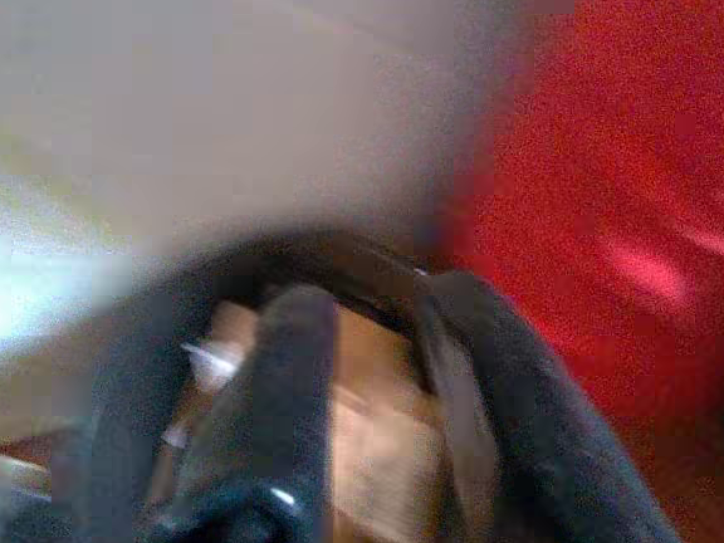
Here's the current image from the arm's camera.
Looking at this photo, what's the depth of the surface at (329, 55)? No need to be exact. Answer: That's 27 centimeters.
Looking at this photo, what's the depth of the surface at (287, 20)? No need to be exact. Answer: That's 24 centimeters.
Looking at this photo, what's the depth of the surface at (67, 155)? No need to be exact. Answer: That's 27 centimeters.
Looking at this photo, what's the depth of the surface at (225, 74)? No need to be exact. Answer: That's 26 centimeters.
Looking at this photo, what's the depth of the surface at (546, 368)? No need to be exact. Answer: That's 6 centimeters.
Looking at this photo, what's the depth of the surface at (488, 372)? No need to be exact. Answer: That's 6 centimeters.
